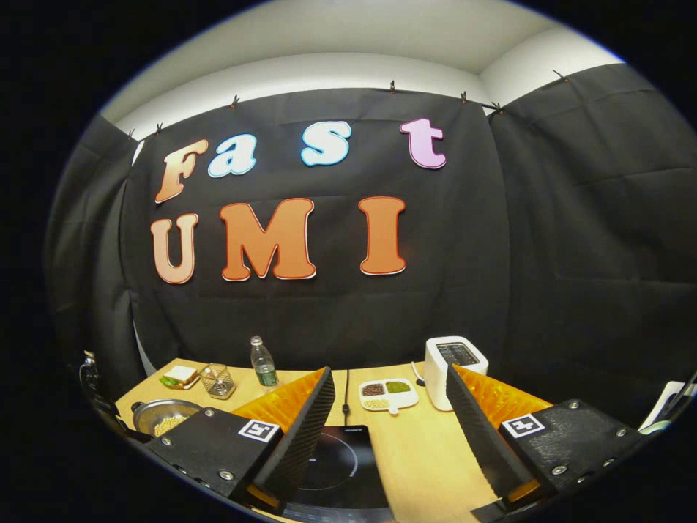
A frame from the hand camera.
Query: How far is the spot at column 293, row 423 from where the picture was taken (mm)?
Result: 82
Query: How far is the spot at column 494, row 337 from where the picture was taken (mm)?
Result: 844
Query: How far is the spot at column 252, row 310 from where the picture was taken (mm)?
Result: 823
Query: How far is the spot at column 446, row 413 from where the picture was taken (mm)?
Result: 434
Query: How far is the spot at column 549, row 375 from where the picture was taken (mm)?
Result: 556
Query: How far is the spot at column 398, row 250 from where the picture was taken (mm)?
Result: 843
